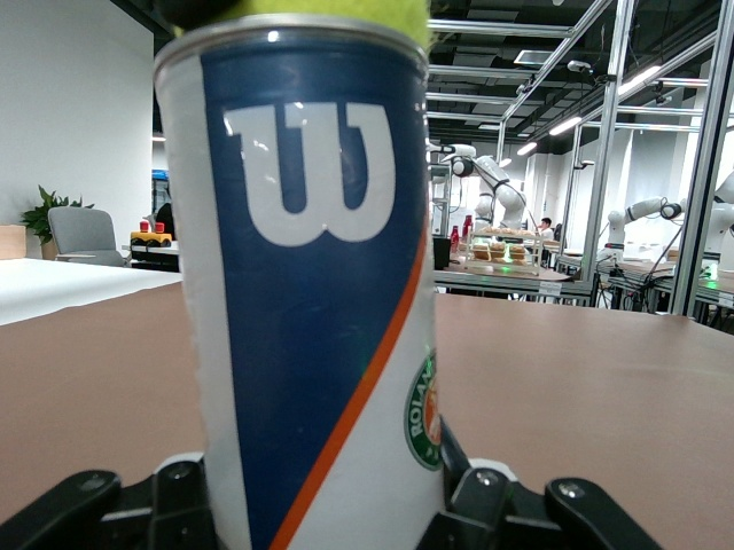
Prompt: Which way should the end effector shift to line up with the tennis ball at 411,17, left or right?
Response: right

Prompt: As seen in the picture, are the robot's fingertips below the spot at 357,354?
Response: yes

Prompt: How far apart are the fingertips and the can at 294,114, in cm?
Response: 12.2

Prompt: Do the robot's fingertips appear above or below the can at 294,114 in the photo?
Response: below

